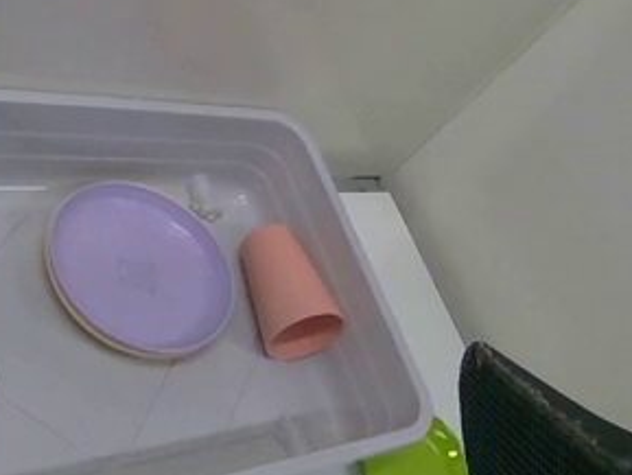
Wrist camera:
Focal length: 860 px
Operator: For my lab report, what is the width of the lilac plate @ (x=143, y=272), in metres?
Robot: About 0.199 metres, judging by the image.
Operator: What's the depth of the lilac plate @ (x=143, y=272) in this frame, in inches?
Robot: Maybe 34.2 inches.
